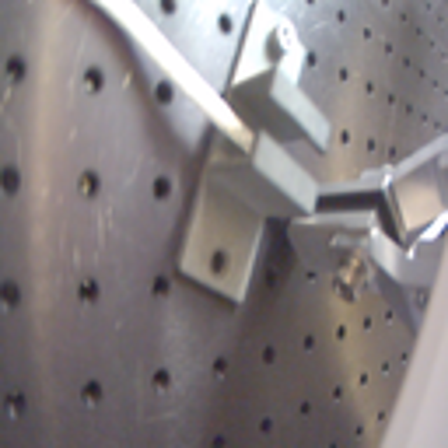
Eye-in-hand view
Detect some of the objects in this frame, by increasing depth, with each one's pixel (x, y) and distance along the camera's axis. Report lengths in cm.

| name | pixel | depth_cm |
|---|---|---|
| white rod | [124, 15] | 10.0 |
| metal angle bracket | [236, 197] | 12.8 |

